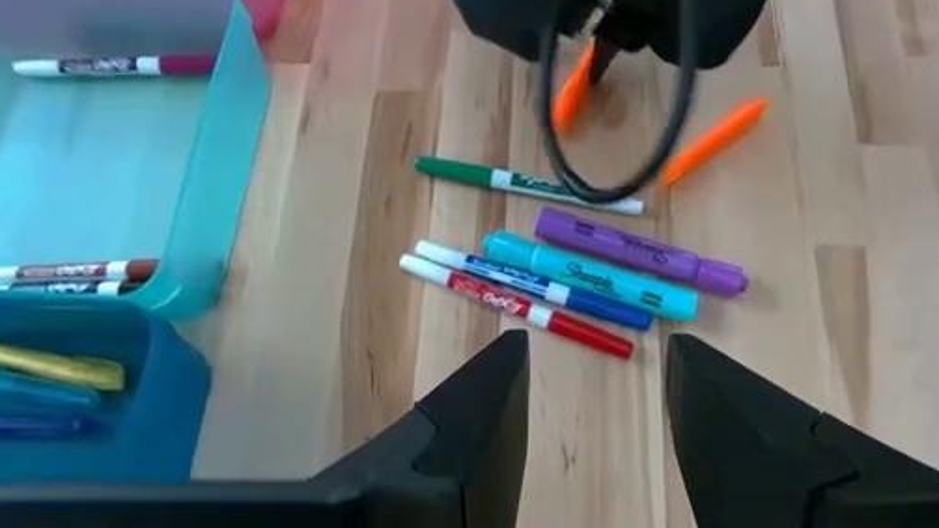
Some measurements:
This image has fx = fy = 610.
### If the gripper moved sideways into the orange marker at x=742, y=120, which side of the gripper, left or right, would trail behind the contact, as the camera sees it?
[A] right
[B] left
B

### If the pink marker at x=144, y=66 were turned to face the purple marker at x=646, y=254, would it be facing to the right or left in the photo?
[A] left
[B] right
B

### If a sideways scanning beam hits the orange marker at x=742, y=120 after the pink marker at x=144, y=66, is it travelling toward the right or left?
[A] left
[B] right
B

